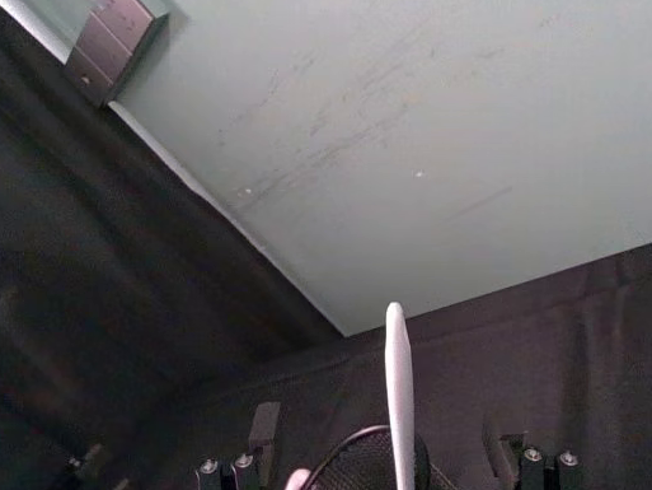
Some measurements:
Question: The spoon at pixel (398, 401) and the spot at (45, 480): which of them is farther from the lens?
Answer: spot at (45, 480)

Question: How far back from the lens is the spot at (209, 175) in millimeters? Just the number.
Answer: 1001

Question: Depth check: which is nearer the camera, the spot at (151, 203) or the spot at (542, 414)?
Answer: spot at (542, 414)

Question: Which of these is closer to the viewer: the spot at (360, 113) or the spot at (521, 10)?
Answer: spot at (521, 10)

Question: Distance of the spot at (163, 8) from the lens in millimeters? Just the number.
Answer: 785

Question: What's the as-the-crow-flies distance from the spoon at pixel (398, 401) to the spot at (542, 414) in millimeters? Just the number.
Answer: 197

